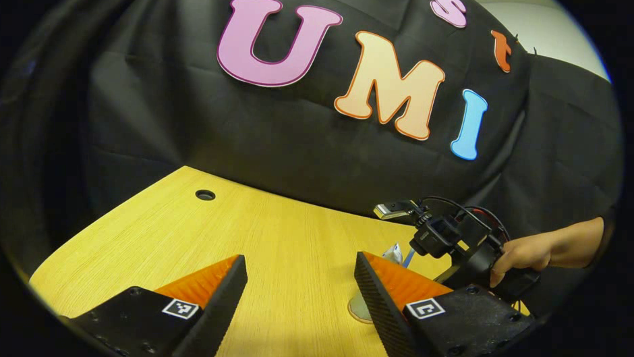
Need depth of the yellow wooden desk seen at x=249, y=241 from the camera.
A: 27.7 centimetres
B: 40.9 centimetres
=> B
Are the camera and the spot at pixel x=160, y=55 separated by more than 20 centimetres?
A: Yes
B: No
=> A
What's the depth to the spot at pixel x=326, y=272?
A: 39.4 centimetres
B: 22.0 centimetres
=> A
The spot at pixel x=469, y=198 or the spot at pixel x=174, y=72, farther from camera?
A: the spot at pixel x=174, y=72
B: the spot at pixel x=469, y=198
=> B
Find the real distance, not the image one, between the yellow wooden desk seen at x=249, y=241 and the spot at pixel x=160, y=55.
A: 29.2 centimetres
B: 60.5 centimetres
=> B
How far away from the viewer does the spot at pixel x=359, y=33 sit?
A: 12.8 centimetres
B: 24.7 centimetres
C: 6.6 centimetres
D: 47.7 centimetres
=> D
Estimate the distance that separates the spot at pixel x=469, y=198 and the spot at pixel x=174, y=72.
A: 67.4 centimetres
B: 129.1 centimetres
=> B
